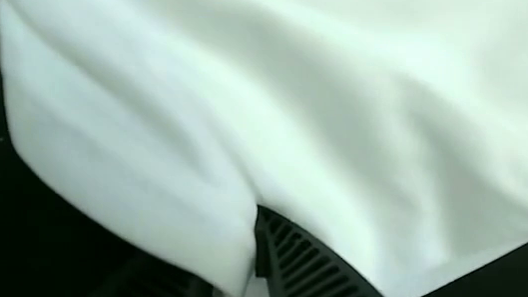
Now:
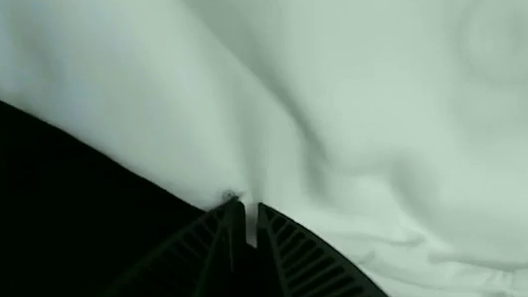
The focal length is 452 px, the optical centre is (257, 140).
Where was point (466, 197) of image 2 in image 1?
out of view
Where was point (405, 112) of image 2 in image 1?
out of view
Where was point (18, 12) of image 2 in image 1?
out of view
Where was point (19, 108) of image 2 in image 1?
out of view
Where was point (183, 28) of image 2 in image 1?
out of view
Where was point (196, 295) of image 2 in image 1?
on the gripper
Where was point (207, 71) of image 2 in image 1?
out of view
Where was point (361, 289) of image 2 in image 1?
on the gripper
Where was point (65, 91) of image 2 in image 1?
out of view
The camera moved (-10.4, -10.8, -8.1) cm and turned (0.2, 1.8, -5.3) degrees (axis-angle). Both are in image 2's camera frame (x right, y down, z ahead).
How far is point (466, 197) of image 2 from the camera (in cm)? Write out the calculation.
Same point in image 1: out of view, so can't triangulate
Depth: about 14.3 cm
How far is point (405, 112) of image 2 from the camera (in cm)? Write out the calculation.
Same point in image 1: out of view, so can't triangulate
Depth: about 13.7 cm
